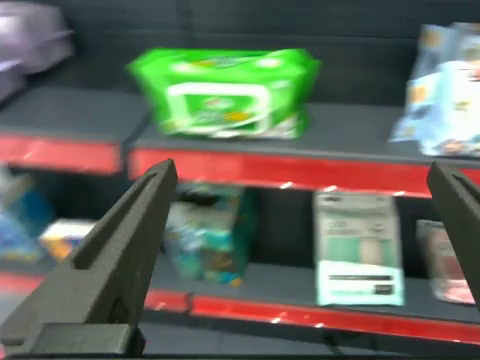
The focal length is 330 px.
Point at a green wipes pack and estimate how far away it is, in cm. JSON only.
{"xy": [223, 93], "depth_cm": 38.9}
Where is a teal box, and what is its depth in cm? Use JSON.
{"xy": [212, 213], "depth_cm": 60.4}
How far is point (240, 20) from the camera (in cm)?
58.6
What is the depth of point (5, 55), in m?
0.50
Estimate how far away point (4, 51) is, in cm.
49.8
